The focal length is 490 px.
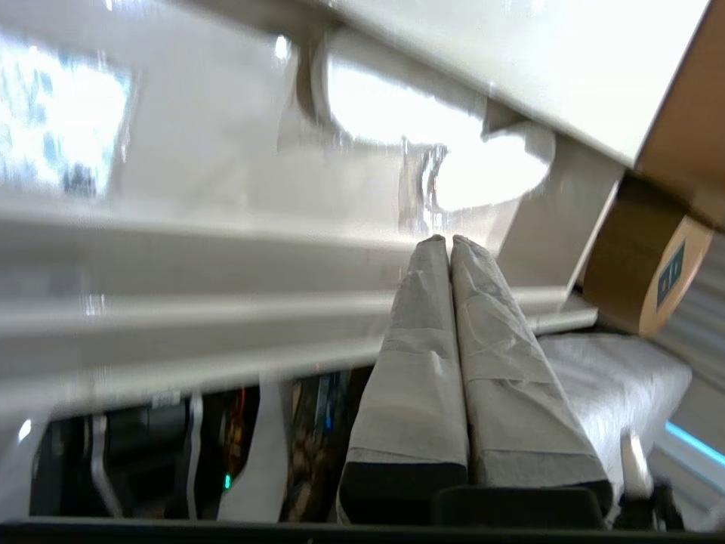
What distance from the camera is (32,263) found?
375 mm

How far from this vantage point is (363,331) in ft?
1.428

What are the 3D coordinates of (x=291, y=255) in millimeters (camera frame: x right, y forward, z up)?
(-75, 543, 18)

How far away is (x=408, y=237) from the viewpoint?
728 millimetres

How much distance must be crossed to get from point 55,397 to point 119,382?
0.102ft

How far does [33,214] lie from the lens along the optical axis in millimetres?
417

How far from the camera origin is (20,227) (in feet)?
1.322

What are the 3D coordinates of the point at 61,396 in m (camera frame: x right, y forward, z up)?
(-0.157, 0.270, -0.065)

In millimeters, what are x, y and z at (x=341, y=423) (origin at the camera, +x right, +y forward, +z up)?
(-55, 1365, -419)

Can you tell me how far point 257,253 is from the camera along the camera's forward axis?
51.5 centimetres

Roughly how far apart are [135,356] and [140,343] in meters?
0.013

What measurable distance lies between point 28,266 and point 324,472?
116.1cm

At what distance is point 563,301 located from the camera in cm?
76.4

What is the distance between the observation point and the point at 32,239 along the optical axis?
39.7 cm

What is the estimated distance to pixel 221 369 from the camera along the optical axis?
32.9 cm
